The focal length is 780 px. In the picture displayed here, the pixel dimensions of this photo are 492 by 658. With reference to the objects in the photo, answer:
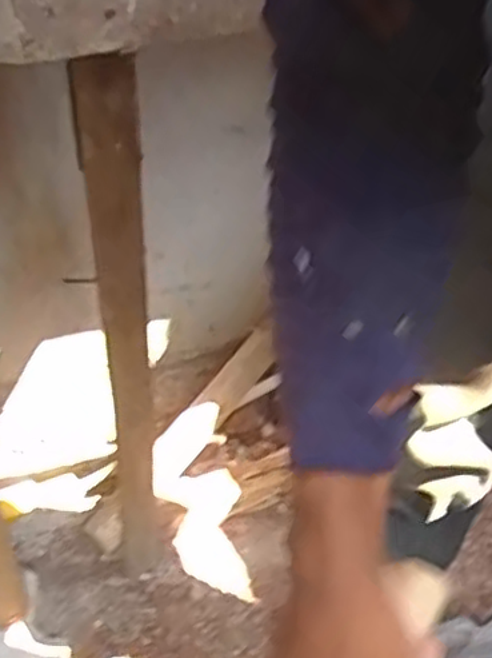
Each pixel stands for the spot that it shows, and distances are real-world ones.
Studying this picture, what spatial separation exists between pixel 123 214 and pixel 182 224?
1.904 ft

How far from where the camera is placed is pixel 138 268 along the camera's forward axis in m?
0.80

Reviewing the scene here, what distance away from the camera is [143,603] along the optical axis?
41.64 inches

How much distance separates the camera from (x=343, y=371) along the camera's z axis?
0.38 m

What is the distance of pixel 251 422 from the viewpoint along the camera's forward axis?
4.485 ft

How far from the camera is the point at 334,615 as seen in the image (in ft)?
1.16

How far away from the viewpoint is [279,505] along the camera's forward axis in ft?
3.96

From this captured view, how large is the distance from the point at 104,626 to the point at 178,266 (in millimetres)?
612

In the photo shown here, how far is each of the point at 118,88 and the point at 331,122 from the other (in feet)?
1.20

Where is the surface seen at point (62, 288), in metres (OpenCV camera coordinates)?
(-0.312, -0.062, 1.349)

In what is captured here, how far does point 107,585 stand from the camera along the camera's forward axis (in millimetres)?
1095

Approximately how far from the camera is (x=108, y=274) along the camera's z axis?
0.79m

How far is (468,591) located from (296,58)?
92.8 centimetres

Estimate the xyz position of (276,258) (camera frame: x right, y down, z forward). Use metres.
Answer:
(0.014, -0.032, 0.414)

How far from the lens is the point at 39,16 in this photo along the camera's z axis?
0.60m

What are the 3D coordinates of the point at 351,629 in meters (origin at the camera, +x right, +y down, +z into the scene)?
(0.050, 0.140, 0.354)
